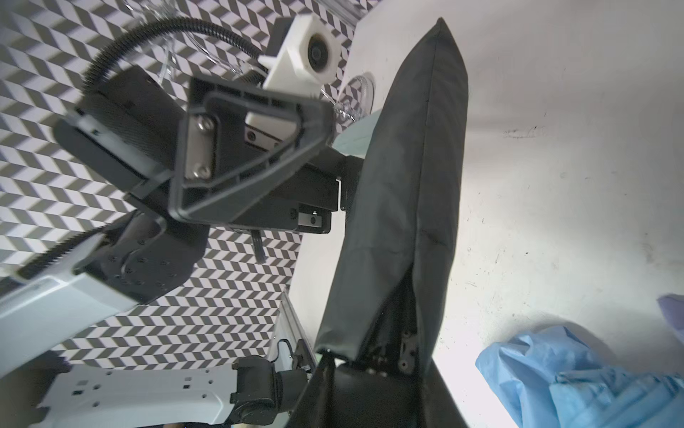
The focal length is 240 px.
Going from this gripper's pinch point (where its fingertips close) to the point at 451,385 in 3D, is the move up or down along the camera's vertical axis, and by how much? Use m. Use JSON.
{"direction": "down", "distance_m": 0.091}

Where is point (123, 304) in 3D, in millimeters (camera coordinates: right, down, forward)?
(-201, 68, 208)

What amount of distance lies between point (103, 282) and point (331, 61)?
0.24 meters

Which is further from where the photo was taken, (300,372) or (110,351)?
(110,351)

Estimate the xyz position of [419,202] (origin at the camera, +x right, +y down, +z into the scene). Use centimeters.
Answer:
(2.3, -0.6, 8.4)

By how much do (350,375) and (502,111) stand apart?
0.26m

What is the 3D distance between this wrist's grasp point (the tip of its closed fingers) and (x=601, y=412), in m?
0.13

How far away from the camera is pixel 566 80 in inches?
7.48

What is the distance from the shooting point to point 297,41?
0.465 ft

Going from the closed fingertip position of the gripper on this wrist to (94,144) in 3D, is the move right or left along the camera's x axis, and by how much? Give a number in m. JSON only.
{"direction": "left", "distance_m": 0.161}

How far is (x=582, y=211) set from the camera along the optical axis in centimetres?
16.7

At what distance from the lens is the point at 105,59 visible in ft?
0.45

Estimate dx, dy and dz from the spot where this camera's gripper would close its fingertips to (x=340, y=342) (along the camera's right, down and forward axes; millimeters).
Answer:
(-5, -14, -19)

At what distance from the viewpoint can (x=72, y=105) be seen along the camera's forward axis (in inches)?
5.52

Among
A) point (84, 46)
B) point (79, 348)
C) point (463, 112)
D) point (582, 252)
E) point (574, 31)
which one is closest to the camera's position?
point (463, 112)

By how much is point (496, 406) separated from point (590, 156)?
7.41 inches

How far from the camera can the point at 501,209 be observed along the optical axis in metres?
0.21

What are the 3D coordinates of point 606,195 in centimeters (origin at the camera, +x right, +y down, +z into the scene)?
(16.8, -1.6, 15.9)

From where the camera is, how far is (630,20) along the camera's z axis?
0.546ft

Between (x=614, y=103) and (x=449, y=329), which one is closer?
(x=614, y=103)

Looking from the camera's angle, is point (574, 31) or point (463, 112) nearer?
point (463, 112)

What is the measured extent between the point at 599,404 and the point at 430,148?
0.15 meters

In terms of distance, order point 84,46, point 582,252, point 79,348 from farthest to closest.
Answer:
1. point 79,348
2. point 84,46
3. point 582,252

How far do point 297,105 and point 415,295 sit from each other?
0.278ft

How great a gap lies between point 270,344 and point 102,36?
74.0 centimetres

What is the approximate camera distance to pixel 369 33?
527 millimetres

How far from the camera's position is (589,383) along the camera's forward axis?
127 millimetres
